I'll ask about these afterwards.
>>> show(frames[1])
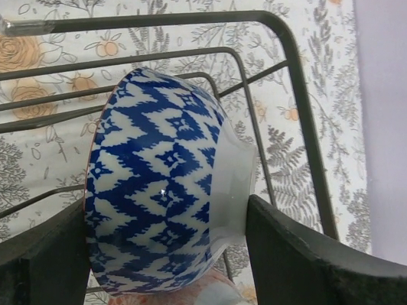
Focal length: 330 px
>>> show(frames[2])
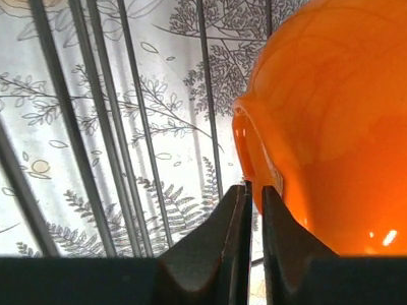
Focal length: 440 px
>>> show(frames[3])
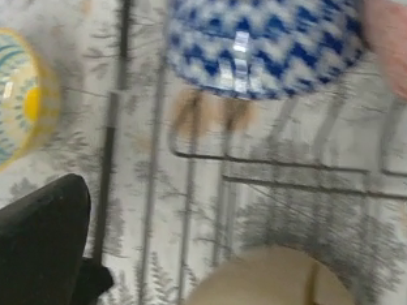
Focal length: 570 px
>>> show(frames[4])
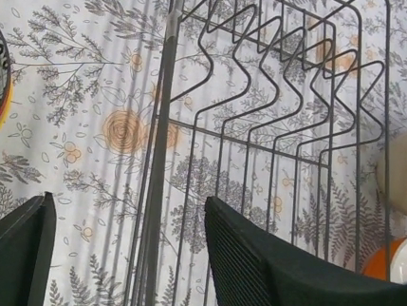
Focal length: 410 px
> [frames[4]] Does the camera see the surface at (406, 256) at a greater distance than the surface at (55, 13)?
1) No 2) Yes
2)
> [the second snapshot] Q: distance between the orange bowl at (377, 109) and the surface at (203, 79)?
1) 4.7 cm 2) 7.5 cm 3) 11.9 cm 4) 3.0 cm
3)
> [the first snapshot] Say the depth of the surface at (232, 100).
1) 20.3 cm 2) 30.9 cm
2)
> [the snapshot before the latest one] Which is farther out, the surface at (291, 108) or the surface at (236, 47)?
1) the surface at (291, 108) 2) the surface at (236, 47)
1)
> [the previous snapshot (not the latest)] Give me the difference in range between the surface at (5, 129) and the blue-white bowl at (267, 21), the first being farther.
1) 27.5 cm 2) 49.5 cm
1)
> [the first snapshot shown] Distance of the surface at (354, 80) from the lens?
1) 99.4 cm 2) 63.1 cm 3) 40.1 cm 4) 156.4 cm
3)
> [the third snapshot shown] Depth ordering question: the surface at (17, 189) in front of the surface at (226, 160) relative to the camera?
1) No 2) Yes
1)
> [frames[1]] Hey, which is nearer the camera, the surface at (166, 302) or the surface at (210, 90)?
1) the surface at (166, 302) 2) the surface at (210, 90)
1)
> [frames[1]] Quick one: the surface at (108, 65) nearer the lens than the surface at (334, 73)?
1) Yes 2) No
1)
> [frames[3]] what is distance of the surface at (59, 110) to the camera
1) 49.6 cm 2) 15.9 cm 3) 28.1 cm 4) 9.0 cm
1)
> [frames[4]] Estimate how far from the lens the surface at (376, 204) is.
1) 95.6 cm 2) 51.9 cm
2)
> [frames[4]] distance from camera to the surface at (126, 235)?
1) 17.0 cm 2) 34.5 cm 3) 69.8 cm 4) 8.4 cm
2)
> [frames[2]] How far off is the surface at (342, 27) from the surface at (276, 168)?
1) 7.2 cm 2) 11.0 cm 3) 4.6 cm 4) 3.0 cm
3)
